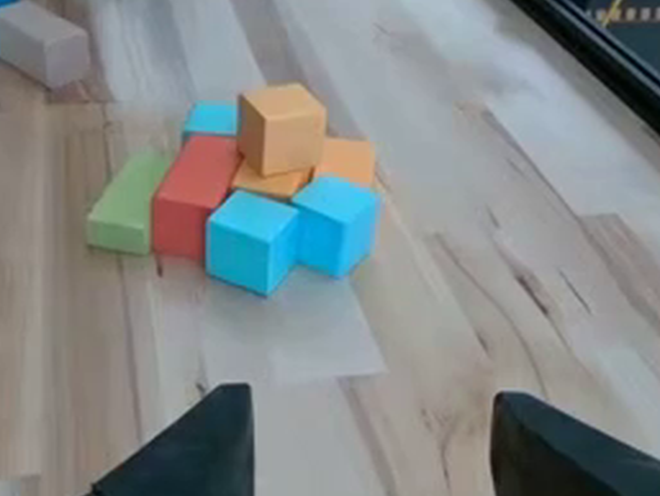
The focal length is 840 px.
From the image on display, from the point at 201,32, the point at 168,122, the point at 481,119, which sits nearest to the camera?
the point at 168,122

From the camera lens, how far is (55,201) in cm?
39.7

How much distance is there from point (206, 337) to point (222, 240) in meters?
0.043

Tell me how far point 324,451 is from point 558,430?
210 mm

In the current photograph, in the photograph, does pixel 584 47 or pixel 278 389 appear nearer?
pixel 278 389

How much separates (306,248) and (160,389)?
9.7cm

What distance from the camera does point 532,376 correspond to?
1.096 feet

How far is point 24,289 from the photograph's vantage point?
1.133ft

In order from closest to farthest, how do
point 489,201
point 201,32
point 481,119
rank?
1. point 489,201
2. point 481,119
3. point 201,32

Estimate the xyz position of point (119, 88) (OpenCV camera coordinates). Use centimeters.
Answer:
(-12.6, -9.4, 49.5)

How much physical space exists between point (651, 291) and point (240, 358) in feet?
0.638

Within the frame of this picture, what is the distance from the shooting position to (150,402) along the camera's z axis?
30.3 cm

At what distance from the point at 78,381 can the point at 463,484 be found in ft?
0.477

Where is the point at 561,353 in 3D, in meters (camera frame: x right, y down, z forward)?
(0.095, 0.044, 0.347)

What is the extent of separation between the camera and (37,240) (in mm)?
372

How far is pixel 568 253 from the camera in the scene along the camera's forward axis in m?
0.406

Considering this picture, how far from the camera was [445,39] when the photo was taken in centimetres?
60.3

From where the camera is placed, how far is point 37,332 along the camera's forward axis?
0.325 metres

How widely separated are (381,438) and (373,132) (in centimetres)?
22.5

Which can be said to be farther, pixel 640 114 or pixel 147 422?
pixel 640 114

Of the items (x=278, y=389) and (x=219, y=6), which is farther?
(x=219, y=6)

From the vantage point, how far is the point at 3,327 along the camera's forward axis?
32.6 cm

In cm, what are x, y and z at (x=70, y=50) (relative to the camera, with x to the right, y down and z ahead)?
(-15.2, -11.5, 48.5)
